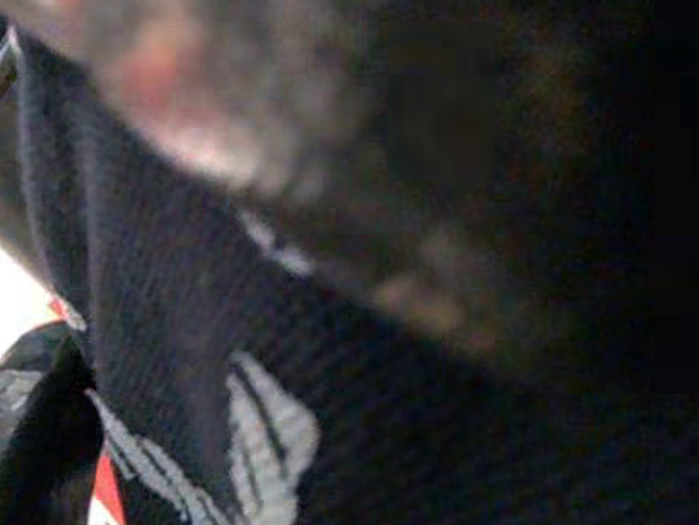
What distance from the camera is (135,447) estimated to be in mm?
71

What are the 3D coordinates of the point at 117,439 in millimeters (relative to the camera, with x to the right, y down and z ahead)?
(-26, 19, 72)

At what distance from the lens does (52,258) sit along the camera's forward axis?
70 millimetres

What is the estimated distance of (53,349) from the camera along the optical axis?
0.251 ft

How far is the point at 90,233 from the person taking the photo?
0.066 meters

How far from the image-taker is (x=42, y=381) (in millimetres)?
71

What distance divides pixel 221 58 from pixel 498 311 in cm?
3.5

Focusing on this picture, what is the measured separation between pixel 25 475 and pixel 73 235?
0.081ft

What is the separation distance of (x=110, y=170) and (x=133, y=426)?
0.088 feet

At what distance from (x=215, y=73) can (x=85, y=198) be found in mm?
19

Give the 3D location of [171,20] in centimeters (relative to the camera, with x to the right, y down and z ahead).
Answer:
(-1.8, -2.4, 6.5)

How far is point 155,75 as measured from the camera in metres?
0.065

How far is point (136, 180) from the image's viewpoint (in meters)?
0.066

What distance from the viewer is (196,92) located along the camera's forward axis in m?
0.064

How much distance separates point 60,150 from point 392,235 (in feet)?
0.118

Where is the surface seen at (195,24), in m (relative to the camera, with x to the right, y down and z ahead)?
(-0.015, -0.023, 0.064)

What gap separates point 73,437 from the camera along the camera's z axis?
7.1 centimetres
